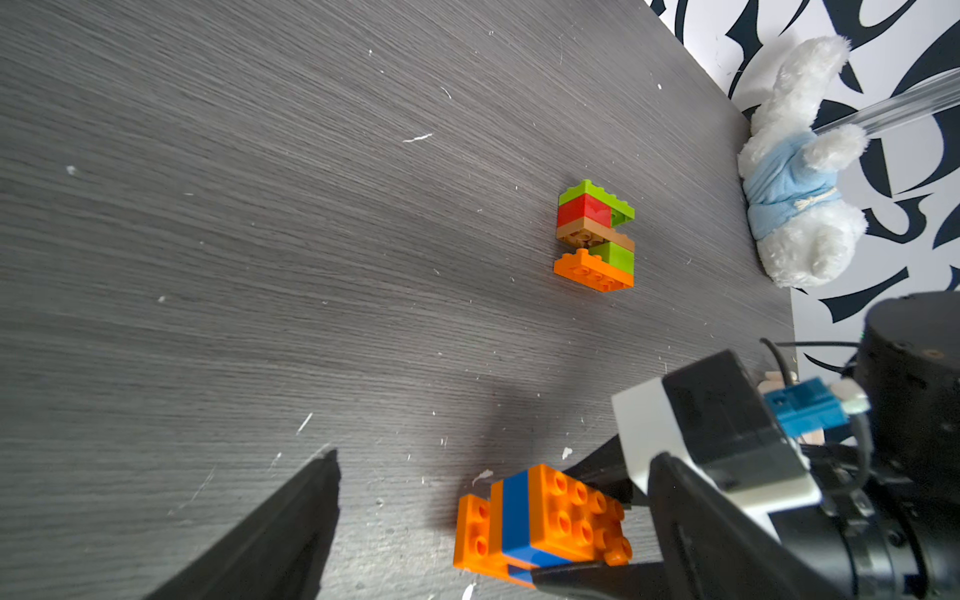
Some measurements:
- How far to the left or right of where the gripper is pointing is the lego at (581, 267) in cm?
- Something like 7 centimetres to the right.
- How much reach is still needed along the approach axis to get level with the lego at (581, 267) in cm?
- The lego at (581, 267): 18 centimetres.
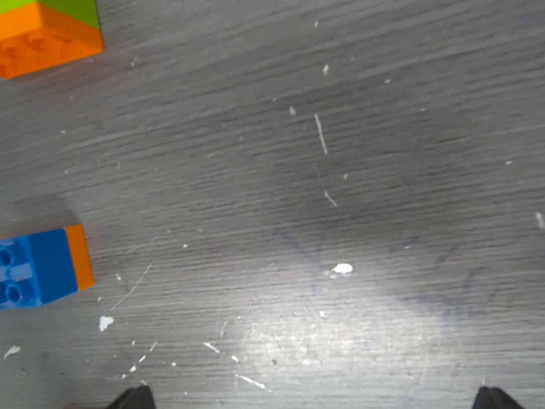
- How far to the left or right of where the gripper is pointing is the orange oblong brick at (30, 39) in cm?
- Something like 13 centimetres to the left.
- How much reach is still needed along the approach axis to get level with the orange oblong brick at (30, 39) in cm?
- The orange oblong brick at (30, 39): 10 centimetres.
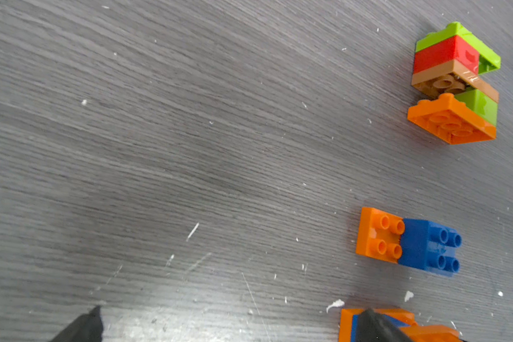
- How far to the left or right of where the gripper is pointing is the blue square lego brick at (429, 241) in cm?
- Something like 14 centimetres to the right.
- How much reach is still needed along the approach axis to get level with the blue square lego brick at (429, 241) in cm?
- The blue square lego brick at (429, 241): 8 centimetres.
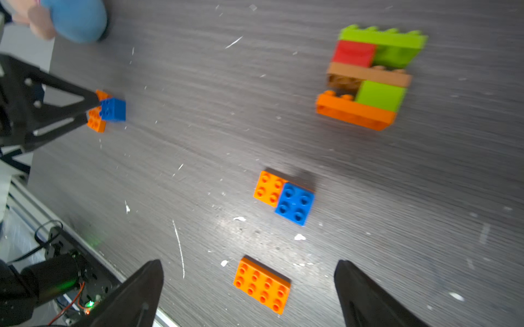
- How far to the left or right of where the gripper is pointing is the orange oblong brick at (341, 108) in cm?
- Something like 8 centimetres to the right.
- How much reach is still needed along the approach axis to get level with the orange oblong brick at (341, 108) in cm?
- The orange oblong brick at (341, 108): 11 centimetres.
